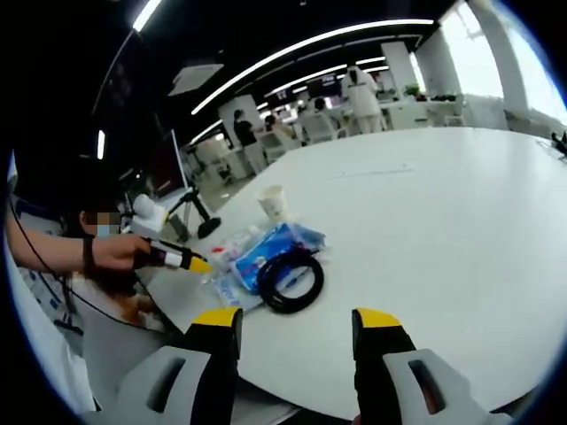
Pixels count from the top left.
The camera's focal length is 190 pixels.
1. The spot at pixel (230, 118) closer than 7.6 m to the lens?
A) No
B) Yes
B
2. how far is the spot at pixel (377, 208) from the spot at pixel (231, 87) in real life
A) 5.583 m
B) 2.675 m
A
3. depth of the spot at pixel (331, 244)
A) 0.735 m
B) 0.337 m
B
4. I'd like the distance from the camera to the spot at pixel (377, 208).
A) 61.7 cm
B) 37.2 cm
B
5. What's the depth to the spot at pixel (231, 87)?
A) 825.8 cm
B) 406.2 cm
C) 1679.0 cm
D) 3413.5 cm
B
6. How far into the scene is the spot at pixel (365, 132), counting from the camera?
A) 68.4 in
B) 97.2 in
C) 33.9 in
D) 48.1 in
B
